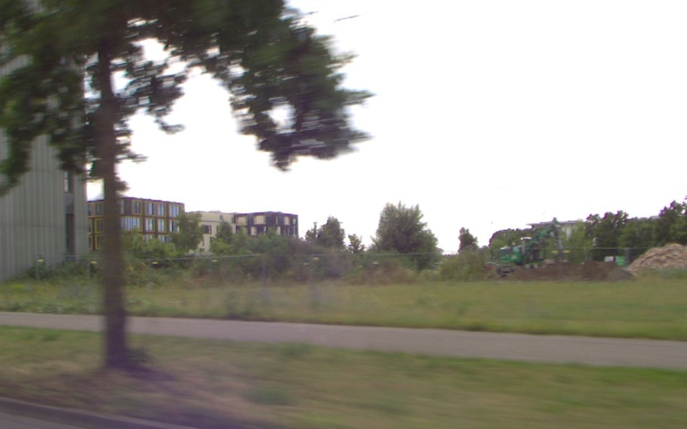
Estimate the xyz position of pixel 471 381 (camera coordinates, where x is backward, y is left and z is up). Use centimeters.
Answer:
(-777, -159, -202)

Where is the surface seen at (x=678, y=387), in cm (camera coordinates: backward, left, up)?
(-734, -382, -192)

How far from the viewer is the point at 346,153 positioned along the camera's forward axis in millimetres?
6567

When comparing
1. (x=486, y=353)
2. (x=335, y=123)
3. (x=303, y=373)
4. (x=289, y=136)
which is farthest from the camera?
(x=486, y=353)

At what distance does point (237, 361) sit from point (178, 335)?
306 cm

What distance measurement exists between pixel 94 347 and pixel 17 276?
30.6m

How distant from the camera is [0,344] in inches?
431

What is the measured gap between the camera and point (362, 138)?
6.32 meters

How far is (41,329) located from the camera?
511 inches

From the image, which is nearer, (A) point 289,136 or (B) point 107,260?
(A) point 289,136

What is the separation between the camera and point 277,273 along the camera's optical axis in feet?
129

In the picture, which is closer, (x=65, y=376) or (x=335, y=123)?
(x=335, y=123)

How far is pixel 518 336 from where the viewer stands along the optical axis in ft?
37.4

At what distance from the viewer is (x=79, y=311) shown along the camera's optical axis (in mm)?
17250

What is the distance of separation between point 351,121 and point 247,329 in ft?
24.0

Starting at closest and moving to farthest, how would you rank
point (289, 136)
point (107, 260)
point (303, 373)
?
1. point (289, 136)
2. point (107, 260)
3. point (303, 373)

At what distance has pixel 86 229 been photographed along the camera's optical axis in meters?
42.6

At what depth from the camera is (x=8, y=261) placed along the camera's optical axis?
3681 centimetres

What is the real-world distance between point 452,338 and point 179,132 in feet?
19.3

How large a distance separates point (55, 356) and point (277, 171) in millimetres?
5273

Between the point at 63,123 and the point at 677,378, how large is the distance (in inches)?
388

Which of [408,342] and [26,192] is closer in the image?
[408,342]

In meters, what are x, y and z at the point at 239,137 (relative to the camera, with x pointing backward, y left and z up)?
(-7.32, 1.25, 0.89)
